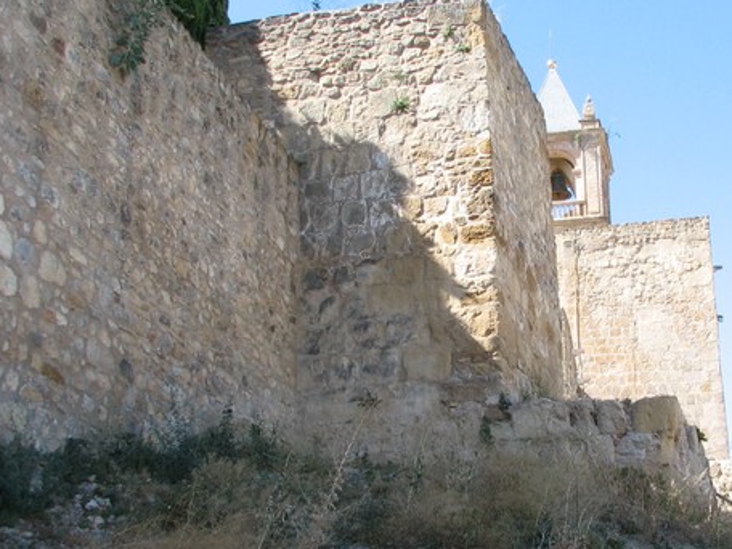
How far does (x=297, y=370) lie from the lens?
11991mm

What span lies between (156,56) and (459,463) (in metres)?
3.93

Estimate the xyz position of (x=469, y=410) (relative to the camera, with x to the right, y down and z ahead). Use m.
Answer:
(0.92, 1.20, 11.35)

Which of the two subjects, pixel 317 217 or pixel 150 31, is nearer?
pixel 150 31

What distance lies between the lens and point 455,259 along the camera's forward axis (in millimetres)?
11898

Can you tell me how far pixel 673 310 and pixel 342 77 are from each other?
1386cm

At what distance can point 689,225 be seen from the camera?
25.5 meters

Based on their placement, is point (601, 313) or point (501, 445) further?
point (601, 313)

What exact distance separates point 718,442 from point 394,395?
13288 millimetres

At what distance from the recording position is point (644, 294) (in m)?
25.2

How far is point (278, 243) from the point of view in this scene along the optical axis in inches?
471

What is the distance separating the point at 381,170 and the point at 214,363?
303cm

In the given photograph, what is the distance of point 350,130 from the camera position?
1265cm

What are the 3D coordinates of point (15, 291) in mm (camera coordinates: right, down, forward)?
(-2070, 103, 7815)

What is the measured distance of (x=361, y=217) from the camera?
12304mm

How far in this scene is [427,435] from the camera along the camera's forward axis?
11296 millimetres

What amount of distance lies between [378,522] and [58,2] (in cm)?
406

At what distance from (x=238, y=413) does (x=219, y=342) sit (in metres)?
0.64

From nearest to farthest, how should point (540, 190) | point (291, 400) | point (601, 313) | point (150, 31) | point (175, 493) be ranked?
point (175, 493)
point (150, 31)
point (291, 400)
point (540, 190)
point (601, 313)

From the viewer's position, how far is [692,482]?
1133 centimetres

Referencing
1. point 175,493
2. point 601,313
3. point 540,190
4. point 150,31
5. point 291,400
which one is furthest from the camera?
point 601,313

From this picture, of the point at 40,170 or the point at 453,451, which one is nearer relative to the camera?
the point at 40,170

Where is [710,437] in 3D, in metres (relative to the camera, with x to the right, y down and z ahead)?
(6.38, 3.02, 23.36)
